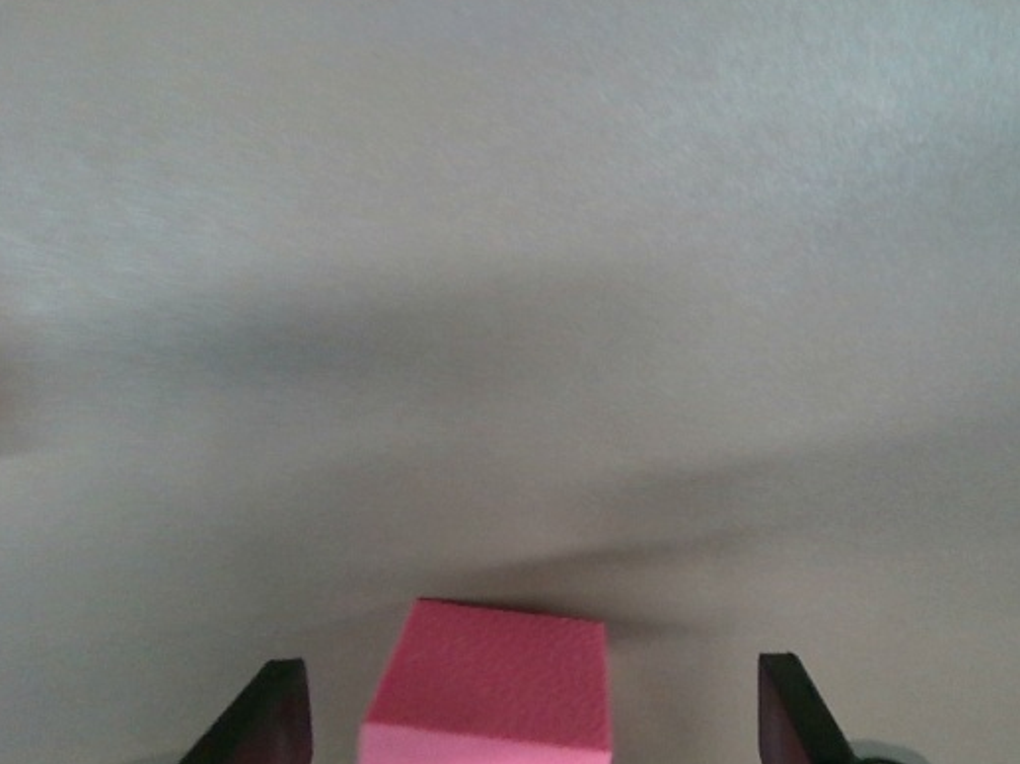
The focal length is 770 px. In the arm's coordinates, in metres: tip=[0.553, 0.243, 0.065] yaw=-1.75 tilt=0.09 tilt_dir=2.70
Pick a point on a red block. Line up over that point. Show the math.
Red block: pixel (488, 725)
Spot straight below the gripper: (553, 543)
Offset right in the picture ~ -0.014 m
Offset up in the picture ~ -0.028 m
Picture right, in the arm's axes = (cos(yaw), sin(yaw)) = (cos(-1.75), sin(-1.75)) = (-0.178, -0.984)
Picture up, in the arm's axes = (-sin(yaw), cos(yaw)) = (0.984, -0.178)
Move = offset right * picture right + offset up * picture up = -0.014 * (-0.178, -0.984) + (-0.028) * (0.984, -0.178) = (-0.025, 0.019) m
New position = tip + move = (0.553, 0.243) + (-0.025, 0.019) = (0.528, 0.262) m
Distance to move = sqrt((-0.025)**2 + 0.019**2) = 0.031 m
Lined up before moving (within 0.02 m)? 0.031 >= 0.02, so no
